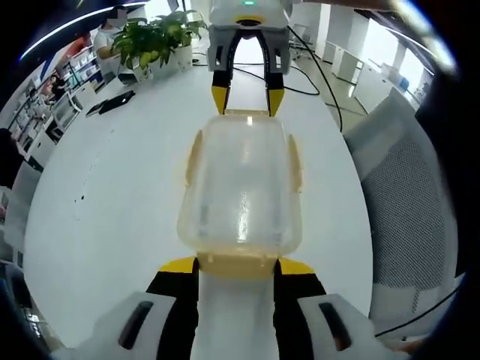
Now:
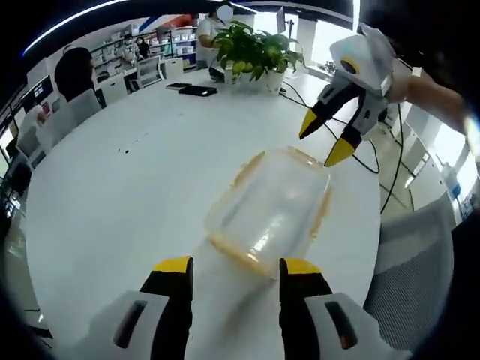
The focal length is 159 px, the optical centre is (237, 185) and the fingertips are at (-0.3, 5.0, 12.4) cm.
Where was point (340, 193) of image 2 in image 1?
[299, 132]
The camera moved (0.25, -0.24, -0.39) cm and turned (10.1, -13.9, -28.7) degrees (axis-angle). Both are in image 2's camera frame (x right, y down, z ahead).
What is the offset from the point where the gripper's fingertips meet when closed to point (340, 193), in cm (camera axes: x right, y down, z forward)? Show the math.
Same point in image 1: (299, 132)
Lens distortion: too large to triangulate
Depth ≈ 27.7 cm
Right of the camera ≈ 21.1 cm
Down from the camera ≈ 1.7 cm
From the fingertips = (right, down, depth) - fingertips = (21.1, 1.7, 27.7) - (-0.3, 5.0, 12.4) = (21.4, -3.3, 15.3) cm
Between the fingers? no
